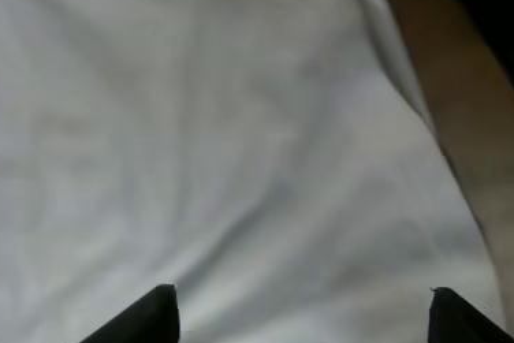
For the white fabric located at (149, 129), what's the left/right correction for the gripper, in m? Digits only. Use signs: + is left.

0.065

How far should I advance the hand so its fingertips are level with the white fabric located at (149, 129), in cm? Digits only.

10.1

